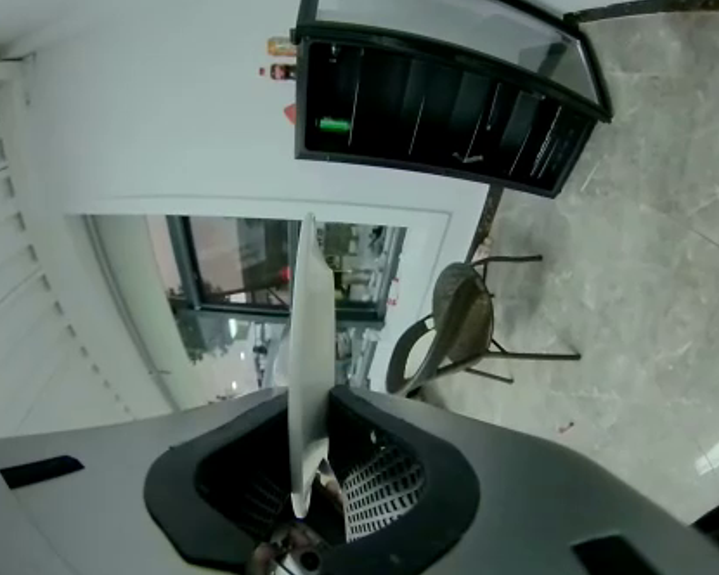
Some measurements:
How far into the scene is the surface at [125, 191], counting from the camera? ~93.9 centimetres
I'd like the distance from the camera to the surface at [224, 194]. ~104.4 centimetres
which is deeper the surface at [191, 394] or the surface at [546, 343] the surface at [191, 394]
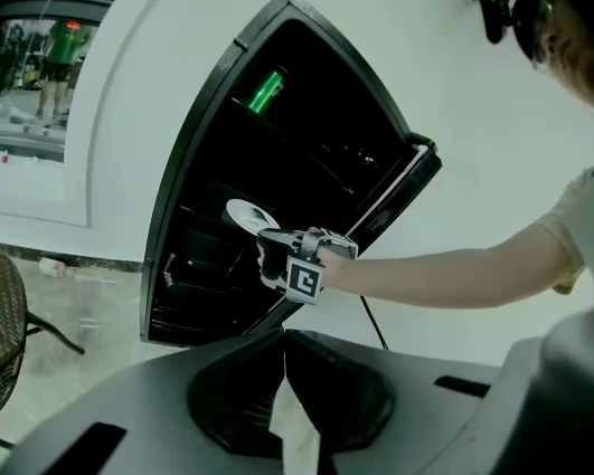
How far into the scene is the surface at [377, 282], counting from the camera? ~21.9 centimetres
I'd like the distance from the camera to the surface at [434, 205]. ~52.5 centimetres
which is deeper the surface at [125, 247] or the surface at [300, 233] the surface at [125, 247]
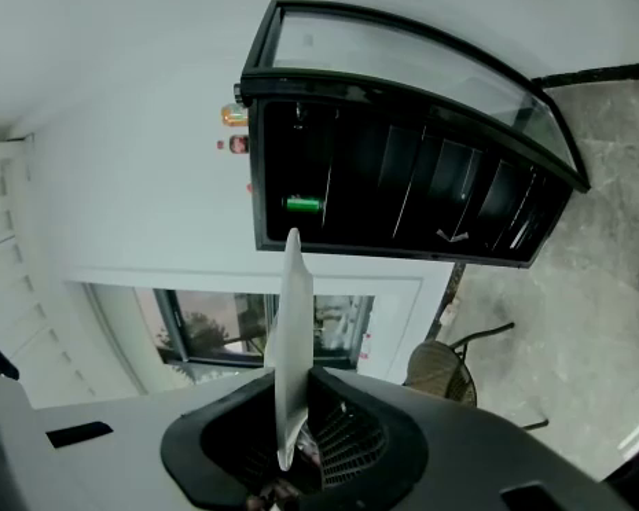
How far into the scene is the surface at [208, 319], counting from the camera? ~133.0 centimetres
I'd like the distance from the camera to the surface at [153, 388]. ~145.9 centimetres
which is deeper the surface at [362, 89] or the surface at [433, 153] the surface at [433, 153]
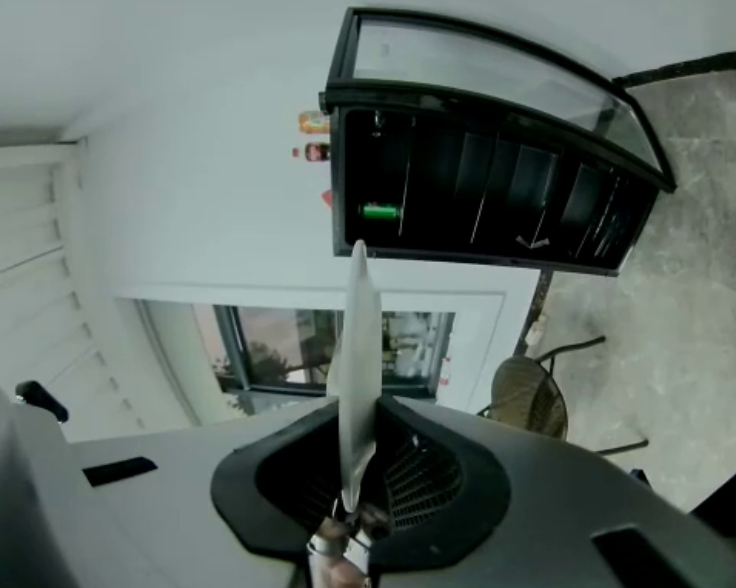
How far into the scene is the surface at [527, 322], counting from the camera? ~106.6 centimetres
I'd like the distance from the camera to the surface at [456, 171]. ~66.8 centimetres
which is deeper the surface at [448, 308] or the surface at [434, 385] the surface at [434, 385]
